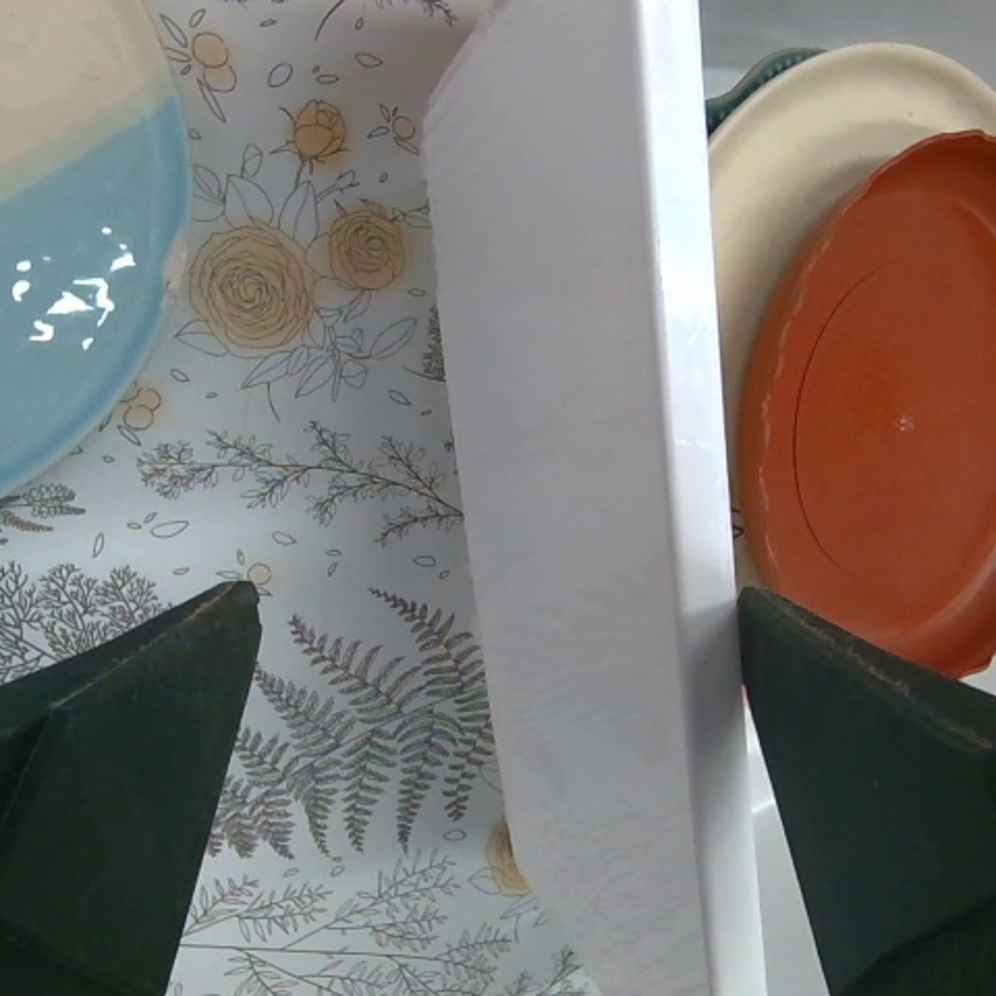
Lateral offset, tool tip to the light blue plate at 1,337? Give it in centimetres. That's 14.2 cm left.
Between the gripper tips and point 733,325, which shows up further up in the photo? In the photo, point 733,325 appears further up.
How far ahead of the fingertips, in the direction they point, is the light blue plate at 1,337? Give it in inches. Roughly 4.0 in.
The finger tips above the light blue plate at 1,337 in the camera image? No.
